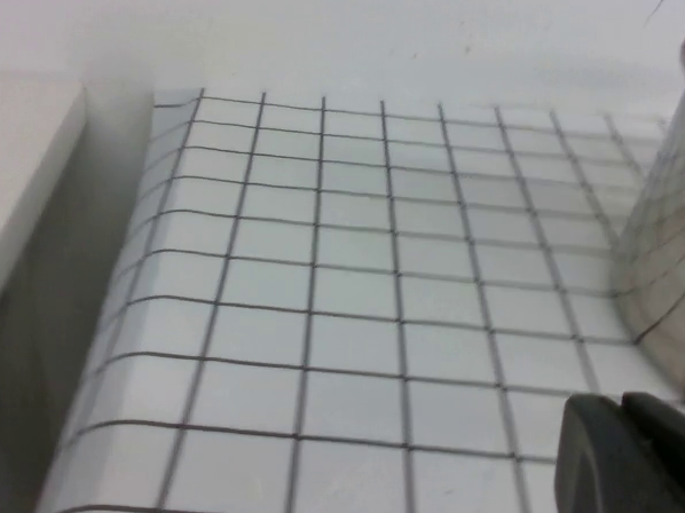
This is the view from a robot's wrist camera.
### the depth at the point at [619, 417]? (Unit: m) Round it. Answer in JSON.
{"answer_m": 0.10}

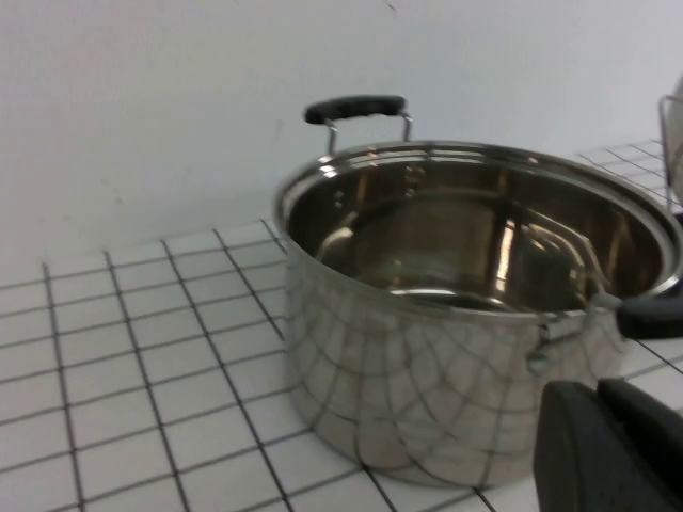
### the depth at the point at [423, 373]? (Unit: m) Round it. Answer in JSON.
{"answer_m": 0.31}

